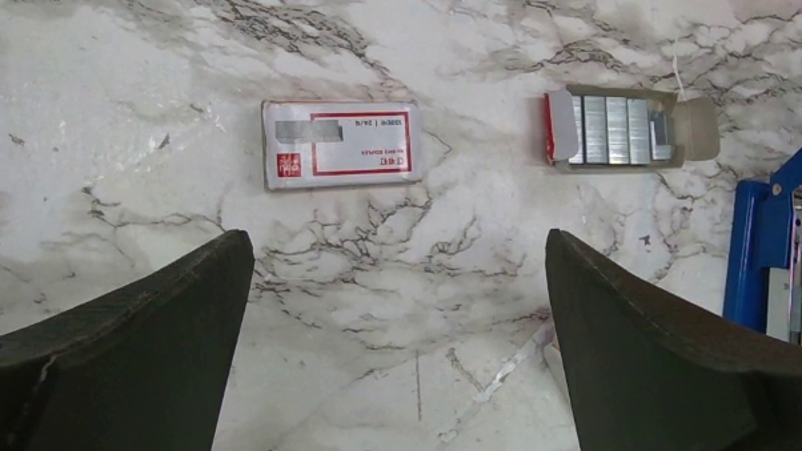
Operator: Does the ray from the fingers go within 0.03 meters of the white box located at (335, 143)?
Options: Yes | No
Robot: No
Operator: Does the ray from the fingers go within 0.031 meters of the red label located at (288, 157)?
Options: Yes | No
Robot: No
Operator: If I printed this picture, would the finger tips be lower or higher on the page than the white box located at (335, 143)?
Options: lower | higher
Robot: lower
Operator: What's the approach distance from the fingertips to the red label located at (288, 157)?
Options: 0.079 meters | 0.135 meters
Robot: 0.079 meters
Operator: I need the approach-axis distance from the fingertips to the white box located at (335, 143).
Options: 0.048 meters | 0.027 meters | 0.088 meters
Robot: 0.088 meters
